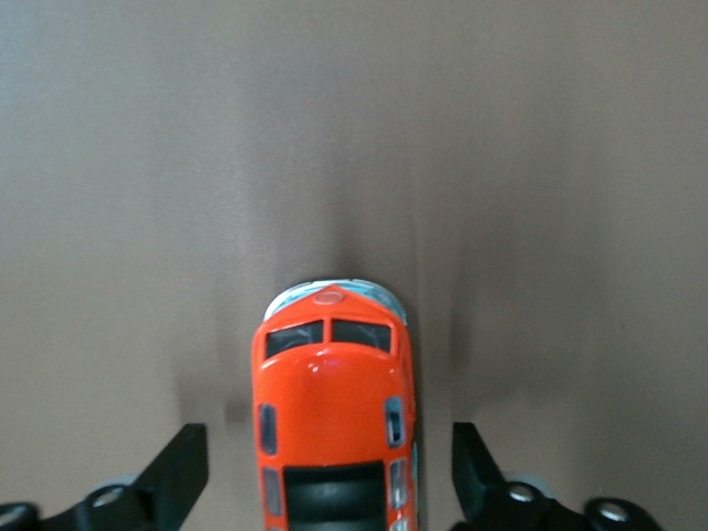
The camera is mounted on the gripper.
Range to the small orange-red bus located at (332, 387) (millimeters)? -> 114 mm
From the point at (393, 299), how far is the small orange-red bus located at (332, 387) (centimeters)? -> 4.9 cm
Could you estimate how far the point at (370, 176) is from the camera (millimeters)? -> 157 mm
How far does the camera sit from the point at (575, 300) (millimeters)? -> 162 mm
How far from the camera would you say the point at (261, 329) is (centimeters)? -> 12.9 cm
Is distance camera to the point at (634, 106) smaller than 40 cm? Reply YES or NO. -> YES
